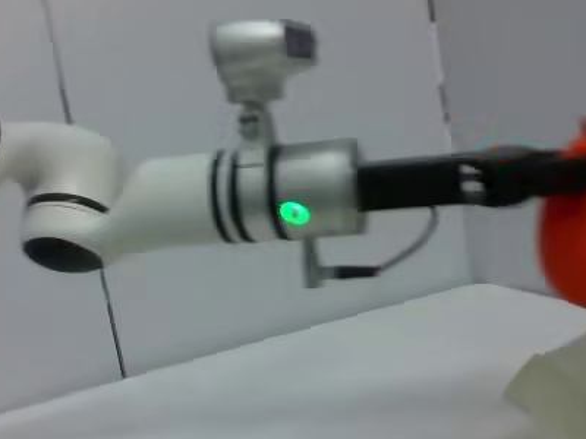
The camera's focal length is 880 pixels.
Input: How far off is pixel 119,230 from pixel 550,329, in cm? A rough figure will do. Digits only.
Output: 43
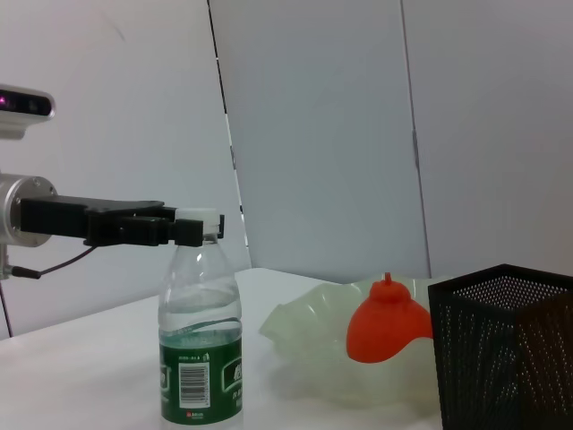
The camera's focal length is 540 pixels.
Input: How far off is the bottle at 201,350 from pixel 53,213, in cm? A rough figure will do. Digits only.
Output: 14
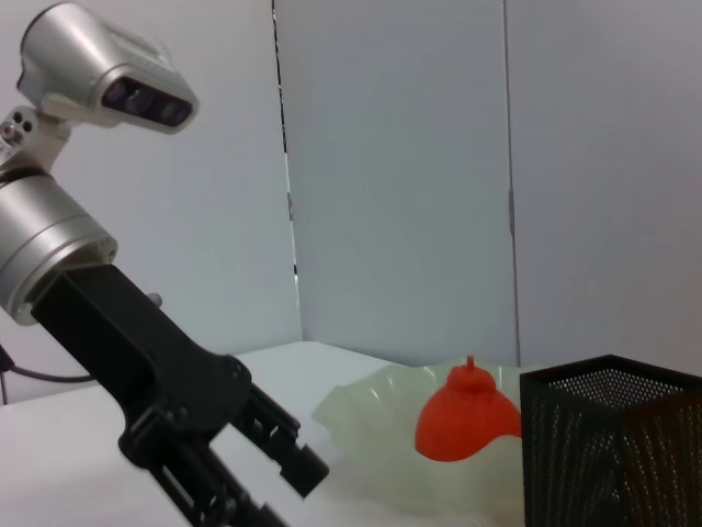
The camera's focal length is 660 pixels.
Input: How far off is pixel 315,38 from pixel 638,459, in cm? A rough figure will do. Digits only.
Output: 72
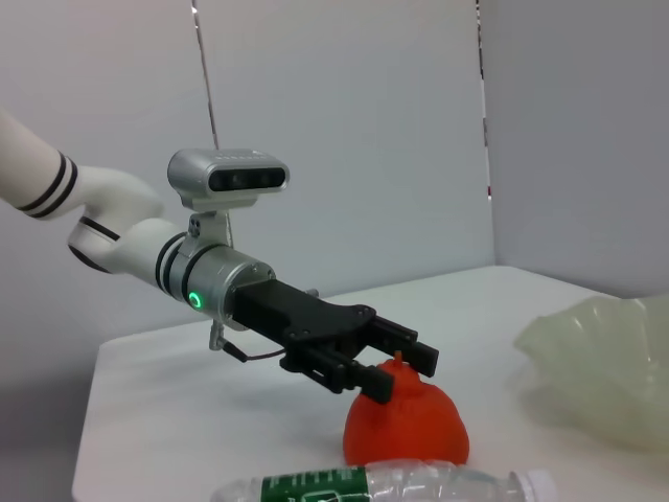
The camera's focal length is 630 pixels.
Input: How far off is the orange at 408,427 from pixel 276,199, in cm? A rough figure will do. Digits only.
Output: 54
